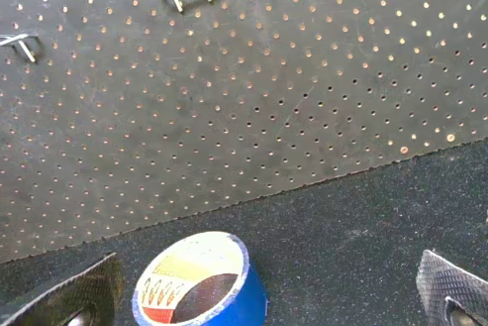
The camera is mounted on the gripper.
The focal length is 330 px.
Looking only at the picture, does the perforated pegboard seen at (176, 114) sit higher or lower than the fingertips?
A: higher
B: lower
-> A
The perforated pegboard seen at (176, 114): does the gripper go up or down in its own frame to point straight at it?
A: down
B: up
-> A
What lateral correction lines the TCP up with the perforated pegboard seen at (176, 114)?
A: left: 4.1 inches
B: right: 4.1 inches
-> A
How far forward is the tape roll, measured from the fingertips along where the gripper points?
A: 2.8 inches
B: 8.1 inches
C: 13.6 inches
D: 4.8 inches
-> D
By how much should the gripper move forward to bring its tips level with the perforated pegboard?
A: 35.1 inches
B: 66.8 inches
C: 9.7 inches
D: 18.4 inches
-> C
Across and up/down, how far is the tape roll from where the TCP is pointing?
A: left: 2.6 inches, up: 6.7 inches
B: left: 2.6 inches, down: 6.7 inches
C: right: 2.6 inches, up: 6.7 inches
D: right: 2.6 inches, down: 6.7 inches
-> B
